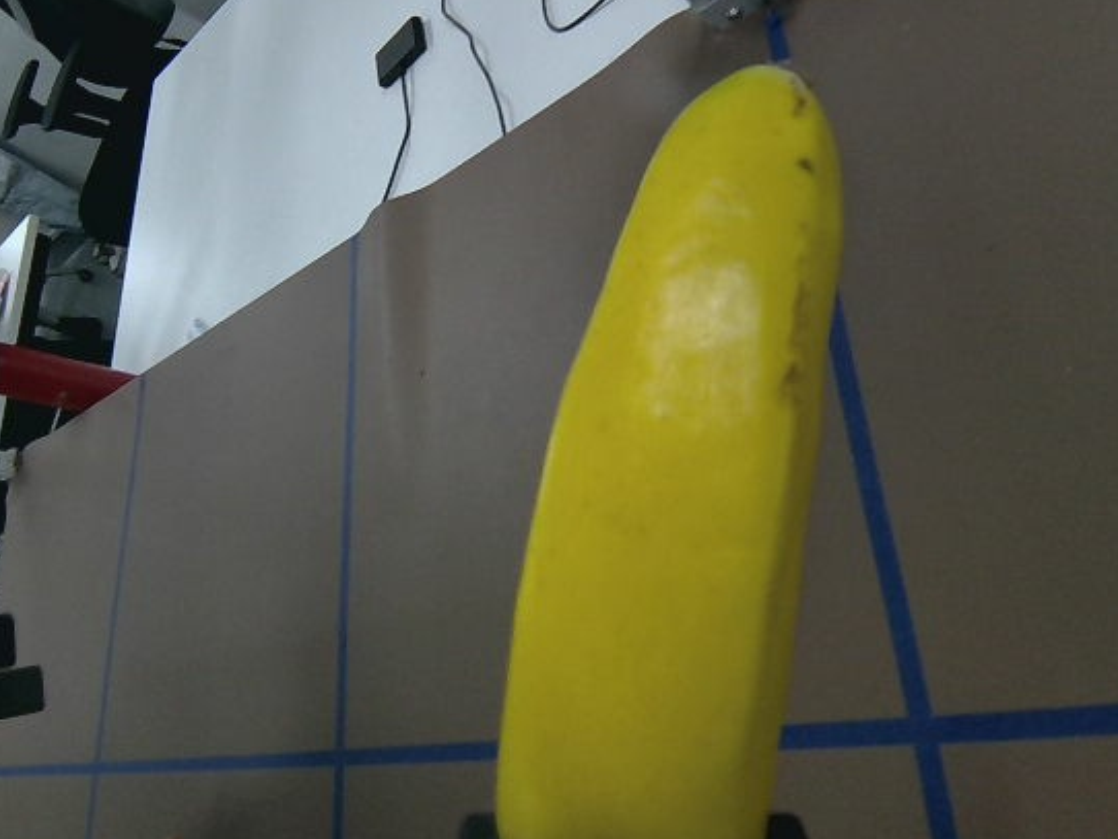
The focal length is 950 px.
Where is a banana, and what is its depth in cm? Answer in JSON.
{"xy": [663, 565], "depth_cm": 12.5}
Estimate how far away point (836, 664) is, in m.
0.40
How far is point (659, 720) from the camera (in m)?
0.13
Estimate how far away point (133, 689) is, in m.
0.80
